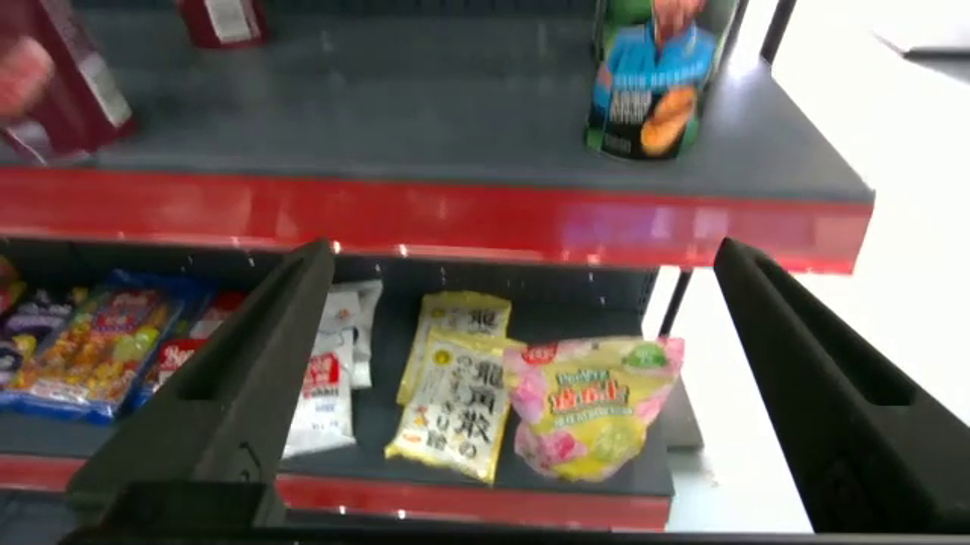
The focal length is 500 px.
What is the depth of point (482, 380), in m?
0.648
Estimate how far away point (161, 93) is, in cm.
35.8
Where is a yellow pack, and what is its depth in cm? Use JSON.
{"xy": [456, 409], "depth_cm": 61.7}
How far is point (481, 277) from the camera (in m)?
0.762
